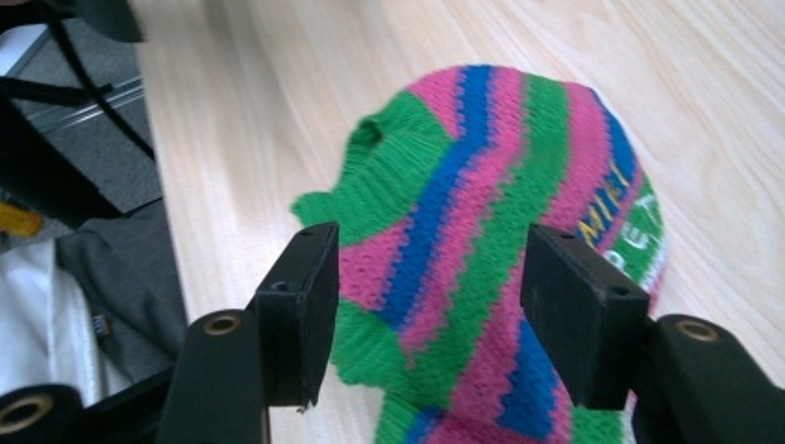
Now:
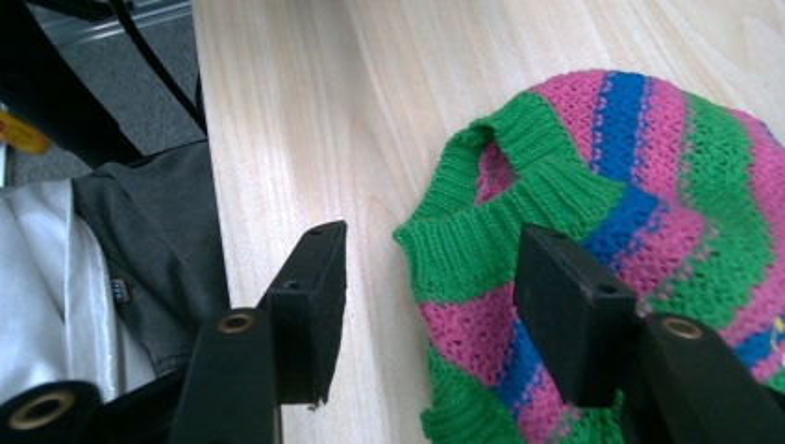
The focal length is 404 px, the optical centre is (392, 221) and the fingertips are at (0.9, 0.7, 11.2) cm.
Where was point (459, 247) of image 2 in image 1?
[340, 210]
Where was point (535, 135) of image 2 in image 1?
[411, 124]
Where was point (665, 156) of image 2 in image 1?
[511, 123]
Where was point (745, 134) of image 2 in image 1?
[567, 97]
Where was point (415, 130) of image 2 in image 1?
[327, 138]
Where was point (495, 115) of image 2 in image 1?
[376, 113]
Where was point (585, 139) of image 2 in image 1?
[451, 121]
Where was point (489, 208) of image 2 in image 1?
[358, 175]
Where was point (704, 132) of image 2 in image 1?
[535, 100]
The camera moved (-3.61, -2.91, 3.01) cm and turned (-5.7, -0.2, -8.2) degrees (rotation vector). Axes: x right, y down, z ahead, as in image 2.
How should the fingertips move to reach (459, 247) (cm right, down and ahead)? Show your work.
Same point in image 1: (340, 210)
Lens distortion: small
Corrected for the turn = (340, 210) rotated by (5.7, 0.2, 8.2) degrees = (346, 162)
Parallax in x = 346 - 459 = -113 px
Pixels from centre = 346 - 392 = -46 px
Depth = (focal length * move right - pixels from centre * move ahead) / parallax = (404 * (-3.61) - (-46) * 3.01) / (-113) = (-1458.44 - (-138.46)) / (-113) = -1319.98 / (-113) = 11.7 cm
Right of the camera = (x - centre x) * depth / focal length = (459 - 392) * 11.7 / 404 = 1.9 cm
Down from the camera = (y - centre y) * depth / focal length = (247 - 221) * 11.7 / 404 = 0.8 cm
Offset = (right, down, depth) - fingertips = (1.9, 0.8, 11.7) - (0.9, 0.7, 11.2) = (1.0, 0.1, 0.5) cm
Would the fingertips close on that exact spot? yes
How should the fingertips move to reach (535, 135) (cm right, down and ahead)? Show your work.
Same point in image 1: (411, 124)
Lens distortion: small
Corrected for the turn = (411, 124) rotated by (5.7, 0.2, 8.2) degrees = (430, 84)
Parallax in x = 430 - 535 = -105 px
Pixels from centre = 430 - 392 = 38 px
Depth = (focal length * move right - pixels from centre * move ahead) / parallax = (404 * (-3.61) - 38 * 3.01) / (-105) = (-1458.44 - 114.38) / (-105) = -1572.82 / (-105) = 15.0 cm
Right of the camera = (x - centre x) * depth / focal length = (535 - 392) * 15.0 / 404 = 5.3 cm
Down from the camera = (y - centre y) * depth / focal length = (135 - 221) * 15.0 / 404 = -3.2 cm
Offset = (right, down, depth) - fingertips = (5.3, -3.2, 15.0) - (0.9, 0.7, 11.2) = (4.4, -3.9, 3.8) cm
Would the fingertips close on that exact spot? no
